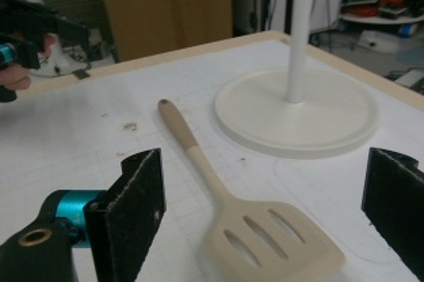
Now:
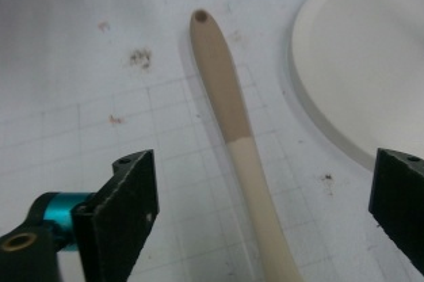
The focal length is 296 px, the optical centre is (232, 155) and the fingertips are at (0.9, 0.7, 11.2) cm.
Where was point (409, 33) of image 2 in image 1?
[274, 95]
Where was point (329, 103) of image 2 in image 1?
[238, 128]
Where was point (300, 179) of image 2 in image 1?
[228, 162]
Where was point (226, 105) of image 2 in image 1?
[183, 134]
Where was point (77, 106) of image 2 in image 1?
[95, 151]
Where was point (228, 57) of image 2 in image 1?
[181, 116]
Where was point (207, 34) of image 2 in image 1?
[169, 108]
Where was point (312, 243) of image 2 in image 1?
[238, 185]
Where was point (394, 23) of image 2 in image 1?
[266, 93]
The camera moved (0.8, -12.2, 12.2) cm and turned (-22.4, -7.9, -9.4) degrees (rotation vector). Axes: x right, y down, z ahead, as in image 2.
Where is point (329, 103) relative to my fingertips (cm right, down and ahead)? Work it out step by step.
Same point in image 1: (238, 128)
Lens distortion: small
With the camera's turn undone = (238, 128) rotated by (22.4, 7.9, 9.4) degrees = (298, 4)
Parallax in y = 4 - 103 = -99 px
Pixels from centre = 4 - 155 = -151 px
Depth = (focal length × move down - pixels from centre × move ahead) / parallax = (296 × (-12.2) - (-151) × 12.2) / (-99) = (-3611.2 - (-1842.2)) / (-99) = -1769 / (-99) = 17.9 cm
Right of the camera = (x - centre x) × depth / focal length = (329 - 232) × 17.9 / 296 = 5.9 cm
Down from the camera = (y - centre y) × depth / focal length = (103 - 155) × 17.9 / 296 = -3.1 cm
Offset = (right, down, depth) - fingertips = (5.9, -3.1, 17.9) - (0.9, 0.7, 11.2) = (5.0, -3.8, 6.7) cm
Between the fingers? no
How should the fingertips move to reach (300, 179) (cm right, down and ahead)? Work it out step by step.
Same point in image 1: (228, 162)
Lens distortion: small
With the camera's turn undone = (228, 162) rotated by (22.4, 7.9, 9.4) degrees = (279, 44)
Parallax in y = 44 - 179 = -135 px
Pixels from centre = 44 - 155 = -111 px
Depth = (focal length × move down - pixels from centre × move ahead) / parallax = (296 × (-12.2) - (-111) × 12.2) / (-135) = (-3611.2 - (-1354.2)) / (-135) = -2257 / (-135) = 16.7 cm
Right of the camera = (x - centre x) × depth / focal length = (300 - 232) × 16.7 / 296 = 3.8 cm
Down from the camera = (y - centre y) × depth / focal length = (179 - 155) × 16.7 / 296 = 1.4 cm
Offset = (right, down, depth) - fingertips = (3.8, 1.4, 16.7) - (0.9, 0.7, 11.2) = (2.9, 0.7, 5.5) cm
Between the fingers? no
